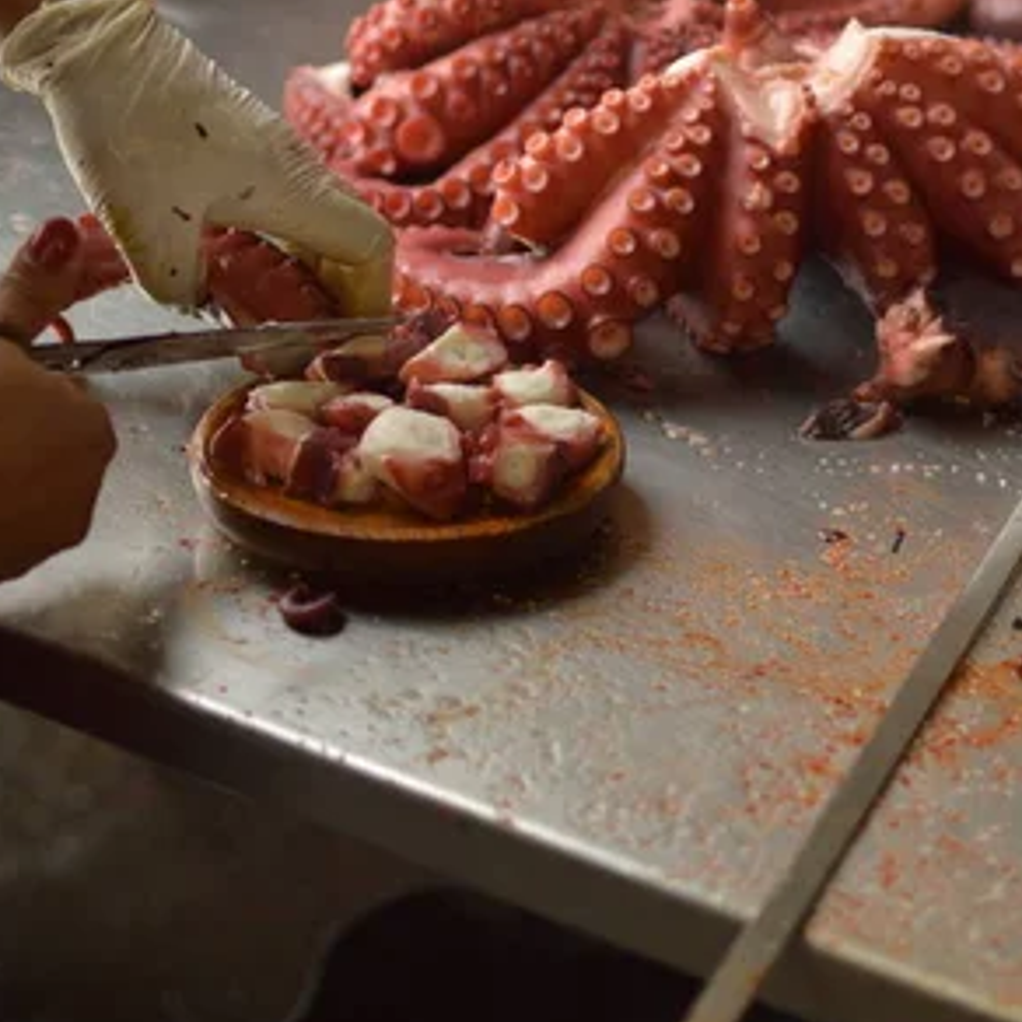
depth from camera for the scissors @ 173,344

1.45 m

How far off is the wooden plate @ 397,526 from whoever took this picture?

1.36 m

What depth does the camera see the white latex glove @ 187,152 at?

1.49 m

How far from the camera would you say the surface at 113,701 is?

1.33 m

